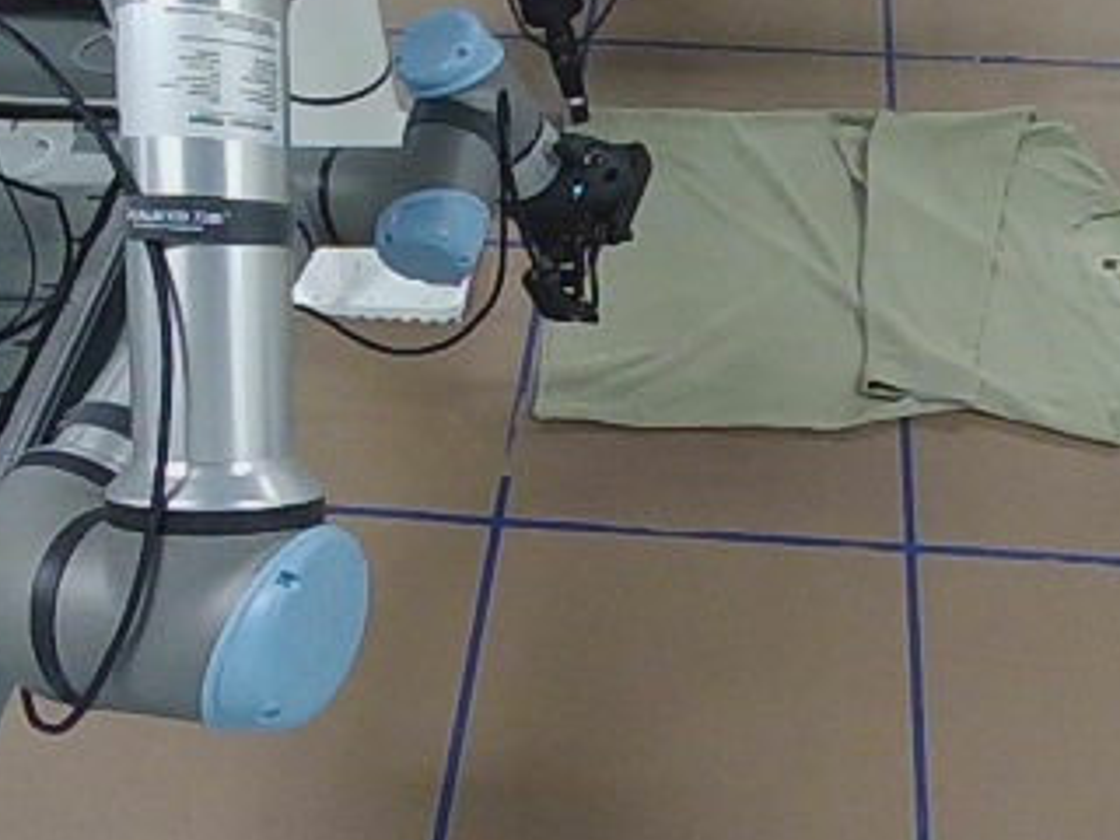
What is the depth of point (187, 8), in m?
0.628
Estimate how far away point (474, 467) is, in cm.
129.3
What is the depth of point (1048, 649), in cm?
117.6
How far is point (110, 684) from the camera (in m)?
0.698
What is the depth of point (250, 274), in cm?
66.4
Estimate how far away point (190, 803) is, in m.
1.085
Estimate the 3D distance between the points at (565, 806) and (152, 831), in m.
0.341
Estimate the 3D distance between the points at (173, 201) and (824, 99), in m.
1.163
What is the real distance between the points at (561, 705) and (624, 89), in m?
0.893
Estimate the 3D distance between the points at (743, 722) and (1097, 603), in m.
0.356
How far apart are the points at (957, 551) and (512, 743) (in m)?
0.458
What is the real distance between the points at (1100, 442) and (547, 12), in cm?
78.4
